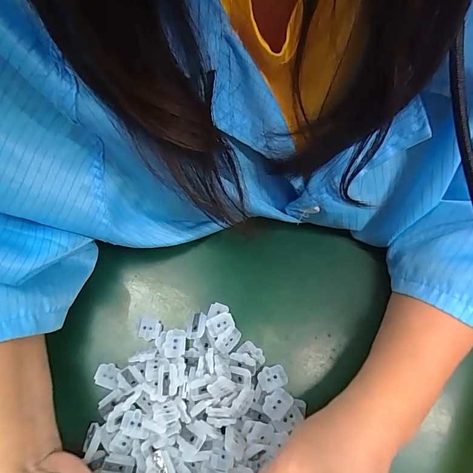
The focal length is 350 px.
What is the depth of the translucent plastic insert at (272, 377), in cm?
27.2
